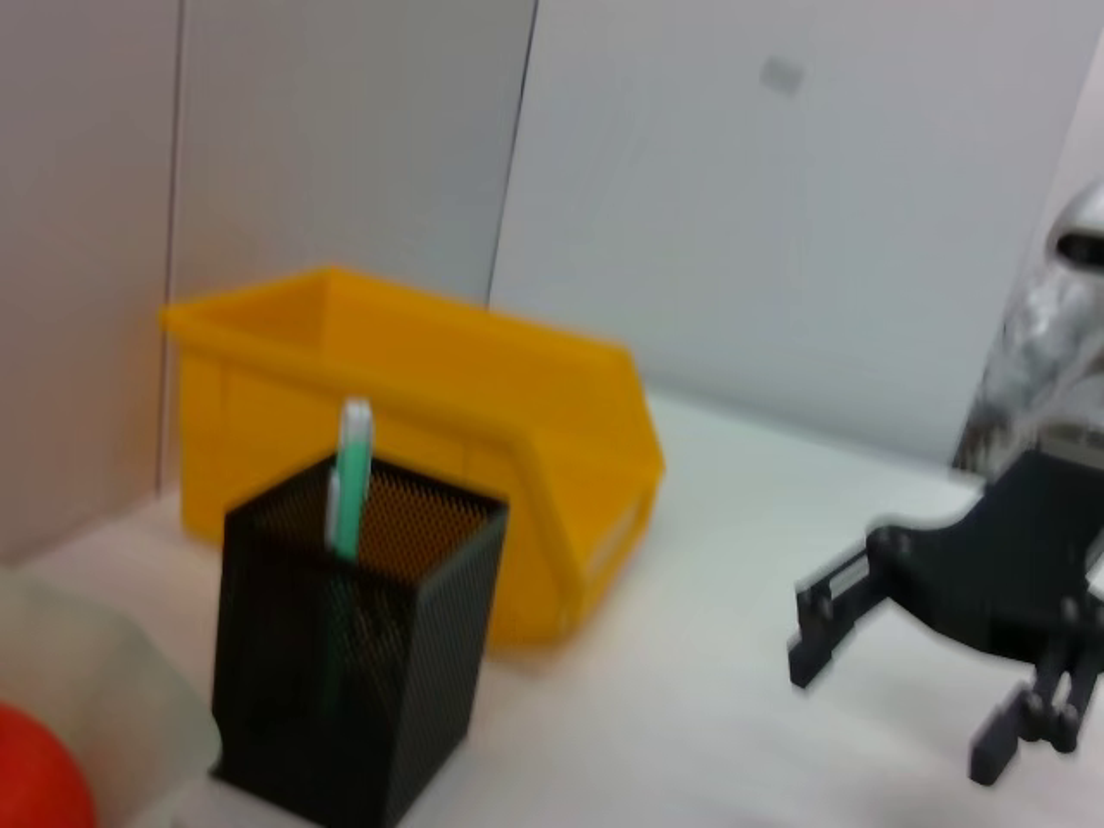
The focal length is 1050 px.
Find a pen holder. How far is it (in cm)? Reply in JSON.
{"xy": [347, 663], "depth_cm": 33.5}
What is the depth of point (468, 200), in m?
0.81
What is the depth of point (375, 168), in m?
0.67
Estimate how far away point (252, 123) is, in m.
0.54
